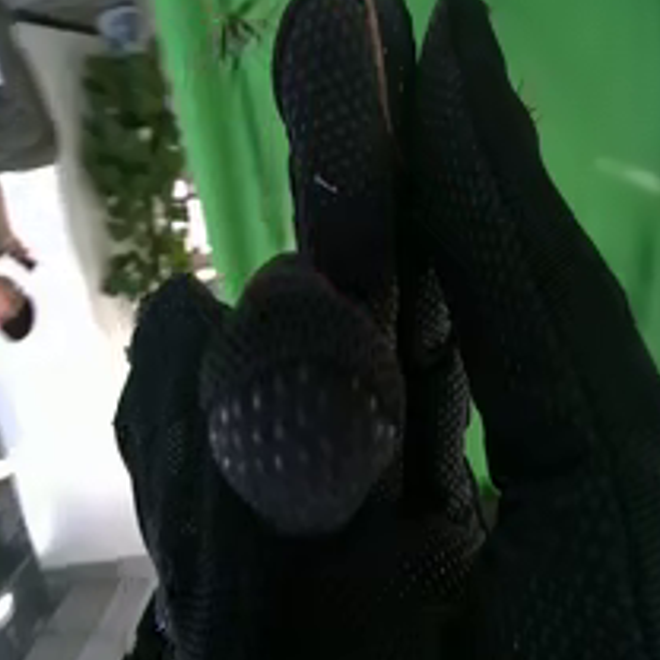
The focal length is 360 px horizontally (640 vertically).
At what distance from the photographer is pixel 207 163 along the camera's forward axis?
1301 millimetres

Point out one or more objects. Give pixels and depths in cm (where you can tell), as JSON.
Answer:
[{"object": "thin stem", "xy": [376, 39]}, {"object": "small wispy sprig", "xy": [239, 30], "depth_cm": 127.6}]

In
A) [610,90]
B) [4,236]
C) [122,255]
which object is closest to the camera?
[610,90]

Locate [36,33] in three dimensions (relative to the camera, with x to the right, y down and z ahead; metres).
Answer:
(-1.934, -1.100, 2.293)

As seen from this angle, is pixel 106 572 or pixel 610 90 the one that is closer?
pixel 610 90

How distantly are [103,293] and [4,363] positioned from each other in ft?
2.709

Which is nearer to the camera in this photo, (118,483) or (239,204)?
(239,204)

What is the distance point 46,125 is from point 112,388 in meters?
1.196

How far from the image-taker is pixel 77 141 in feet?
8.324

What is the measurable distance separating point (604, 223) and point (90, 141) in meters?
3.048

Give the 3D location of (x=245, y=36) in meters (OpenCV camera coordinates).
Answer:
(-0.303, -0.595, 1.272)

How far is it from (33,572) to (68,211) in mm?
1964

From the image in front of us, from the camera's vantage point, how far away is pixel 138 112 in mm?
2612

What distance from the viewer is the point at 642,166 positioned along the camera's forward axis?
109.9 centimetres

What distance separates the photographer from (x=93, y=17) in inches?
100.07

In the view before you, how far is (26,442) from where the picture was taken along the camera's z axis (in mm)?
2817

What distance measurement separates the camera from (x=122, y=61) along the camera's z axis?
2.574 meters

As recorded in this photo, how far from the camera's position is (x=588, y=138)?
3.623 feet
